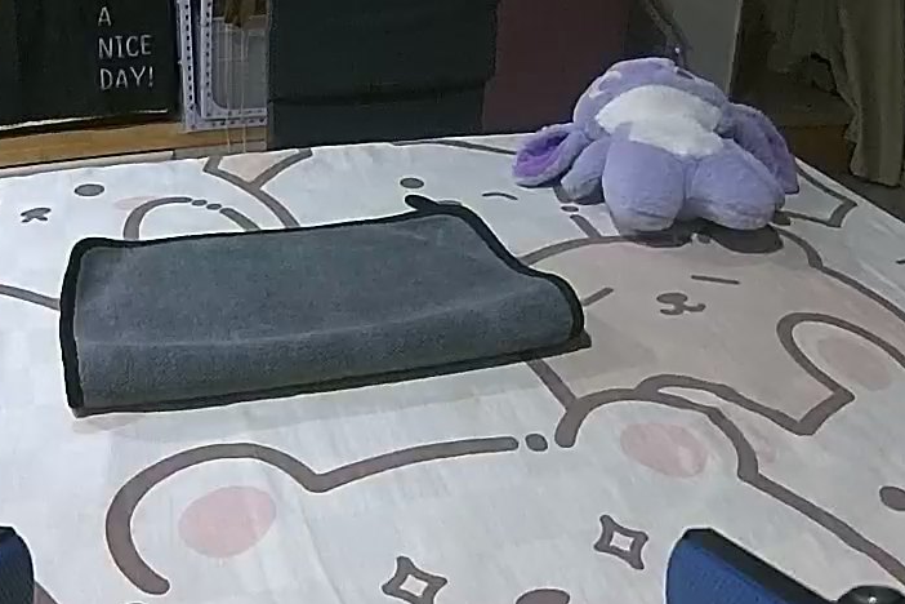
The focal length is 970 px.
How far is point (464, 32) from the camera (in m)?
1.49
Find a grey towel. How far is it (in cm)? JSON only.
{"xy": [307, 305], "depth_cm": 58.7}
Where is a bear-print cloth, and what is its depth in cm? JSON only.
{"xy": [352, 532], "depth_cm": 43.3}
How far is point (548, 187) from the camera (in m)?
0.79
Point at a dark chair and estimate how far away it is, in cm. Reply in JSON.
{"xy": [386, 29], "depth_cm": 143.7}
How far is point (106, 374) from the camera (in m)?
0.49
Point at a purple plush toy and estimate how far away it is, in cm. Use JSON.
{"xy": [669, 146], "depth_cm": 70.8}
